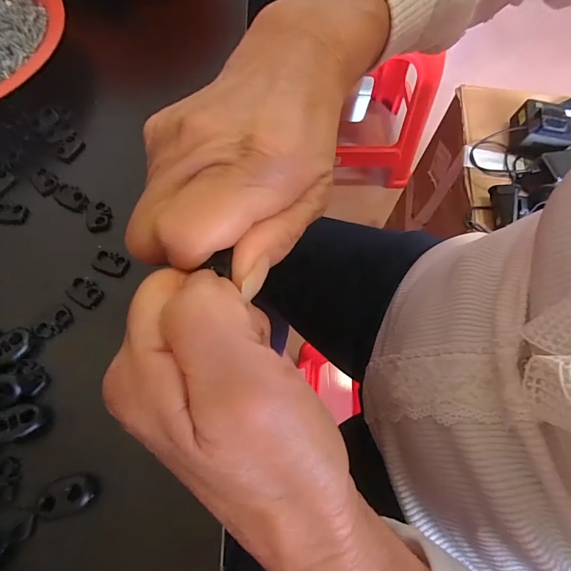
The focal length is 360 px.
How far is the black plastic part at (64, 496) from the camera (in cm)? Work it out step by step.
Opposite edges: (35, 506), (99, 486)
Physical span ≈ 2.8 cm
Span in the image = √((99 - 35)² + (506 - 486)²) = 67 px
Distance from the camera = focal length · physical span / span in the image = 360 · 2.8 / 67 = 15.0 cm
